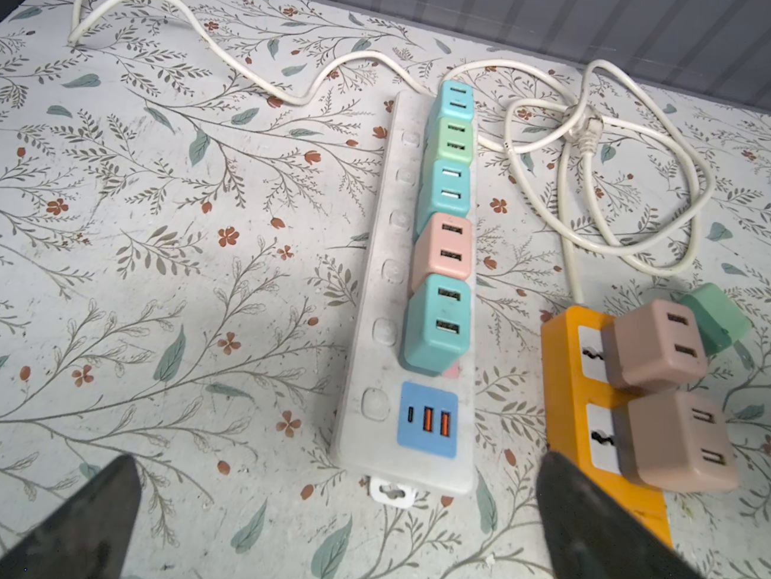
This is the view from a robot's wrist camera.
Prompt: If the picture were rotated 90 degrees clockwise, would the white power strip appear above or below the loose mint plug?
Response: above

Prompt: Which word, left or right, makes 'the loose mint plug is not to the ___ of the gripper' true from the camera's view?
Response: left

